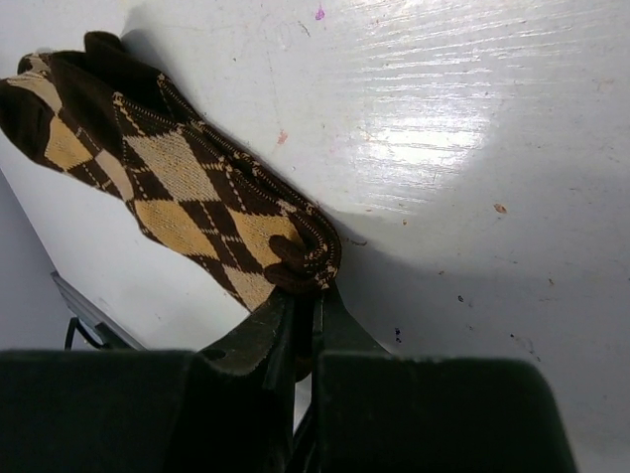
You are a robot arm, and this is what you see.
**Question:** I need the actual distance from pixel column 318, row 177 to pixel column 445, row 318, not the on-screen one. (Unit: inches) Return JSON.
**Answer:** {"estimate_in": 2.4}

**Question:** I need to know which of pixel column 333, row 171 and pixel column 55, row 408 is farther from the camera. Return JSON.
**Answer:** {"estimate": "pixel column 333, row 171"}

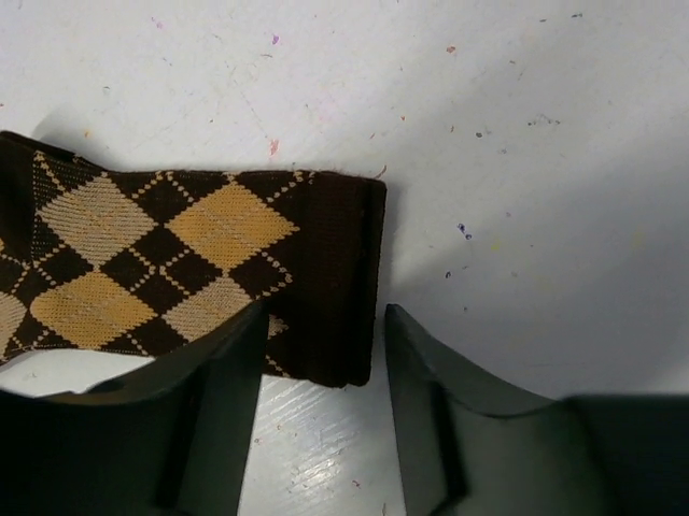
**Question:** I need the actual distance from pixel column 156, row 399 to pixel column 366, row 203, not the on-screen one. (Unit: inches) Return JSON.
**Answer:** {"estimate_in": 3.8}

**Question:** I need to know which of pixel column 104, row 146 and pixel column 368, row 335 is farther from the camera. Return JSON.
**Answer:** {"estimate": "pixel column 104, row 146"}

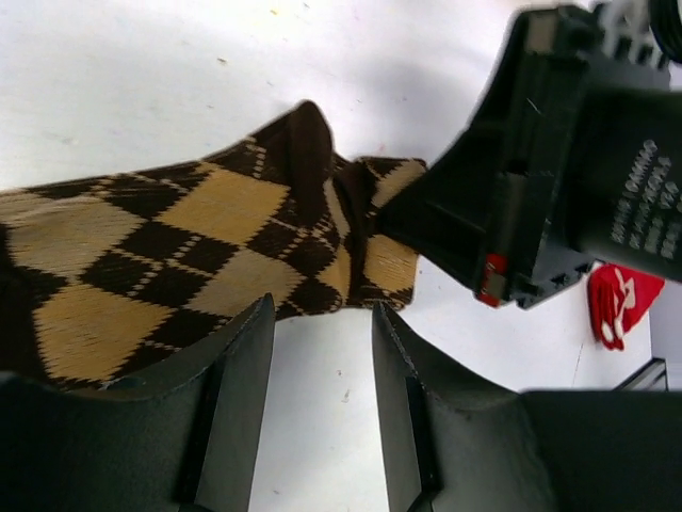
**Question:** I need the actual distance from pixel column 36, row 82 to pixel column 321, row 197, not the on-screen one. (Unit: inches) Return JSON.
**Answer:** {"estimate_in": 4.6}

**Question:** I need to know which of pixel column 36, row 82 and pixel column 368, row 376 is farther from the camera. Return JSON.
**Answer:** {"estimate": "pixel column 368, row 376"}

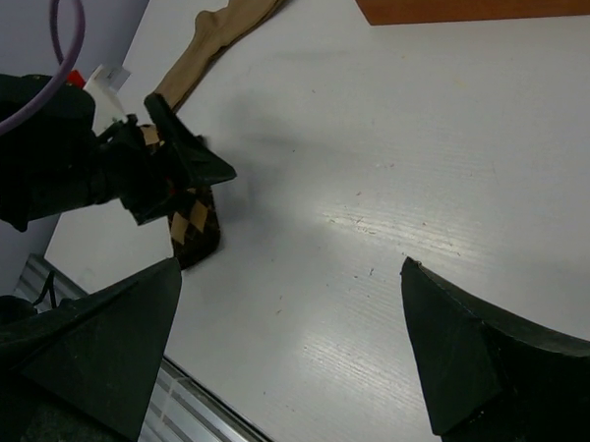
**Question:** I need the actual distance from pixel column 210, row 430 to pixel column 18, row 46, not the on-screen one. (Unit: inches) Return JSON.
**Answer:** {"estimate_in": 27.7}

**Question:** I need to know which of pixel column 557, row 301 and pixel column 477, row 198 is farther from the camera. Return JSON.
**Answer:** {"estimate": "pixel column 477, row 198"}

